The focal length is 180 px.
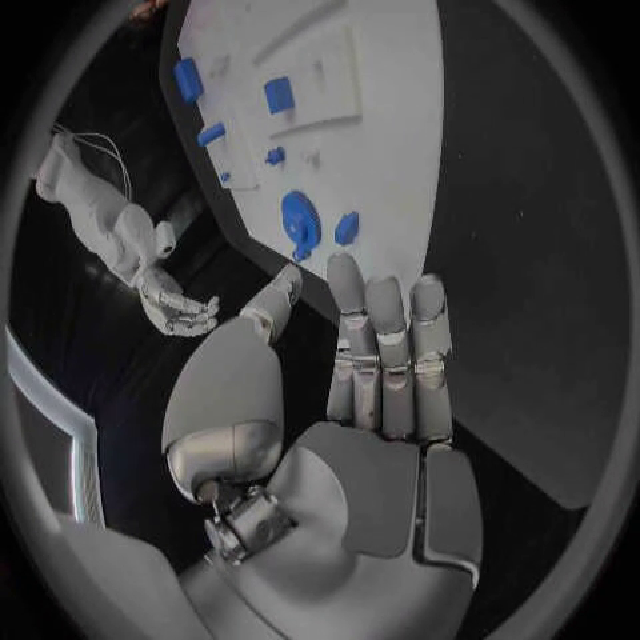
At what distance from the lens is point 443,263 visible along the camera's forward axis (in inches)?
4.79

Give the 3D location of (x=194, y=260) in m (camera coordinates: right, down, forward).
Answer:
(-0.920, -0.335, 1.061)

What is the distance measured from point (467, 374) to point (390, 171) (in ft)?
0.584

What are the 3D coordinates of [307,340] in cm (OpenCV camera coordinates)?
(-6.5, 6.4, 69.4)

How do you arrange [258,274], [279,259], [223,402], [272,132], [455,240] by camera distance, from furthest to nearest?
[258,274] → [279,259] → [272,132] → [455,240] → [223,402]

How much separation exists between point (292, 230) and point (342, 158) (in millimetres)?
96

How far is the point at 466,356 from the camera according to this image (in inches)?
5.86

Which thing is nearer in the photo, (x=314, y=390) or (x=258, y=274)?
(x=314, y=390)

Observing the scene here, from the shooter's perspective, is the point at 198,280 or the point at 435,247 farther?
the point at 198,280

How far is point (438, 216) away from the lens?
105 millimetres

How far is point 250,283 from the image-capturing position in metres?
0.951

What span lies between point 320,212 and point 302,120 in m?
0.080

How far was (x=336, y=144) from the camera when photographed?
118mm

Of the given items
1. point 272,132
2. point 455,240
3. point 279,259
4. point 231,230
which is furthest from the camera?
point 231,230

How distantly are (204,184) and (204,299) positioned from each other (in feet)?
2.271

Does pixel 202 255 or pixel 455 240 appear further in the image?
pixel 202 255

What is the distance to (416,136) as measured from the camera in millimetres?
80

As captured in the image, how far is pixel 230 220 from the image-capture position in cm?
46.5

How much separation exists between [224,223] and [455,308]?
0.652 metres

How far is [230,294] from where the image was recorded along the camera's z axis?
3.127ft

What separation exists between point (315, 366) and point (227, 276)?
80.1cm

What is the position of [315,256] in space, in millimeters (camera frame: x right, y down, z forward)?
(-12, -70, 245)

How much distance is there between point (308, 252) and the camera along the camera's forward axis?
237mm
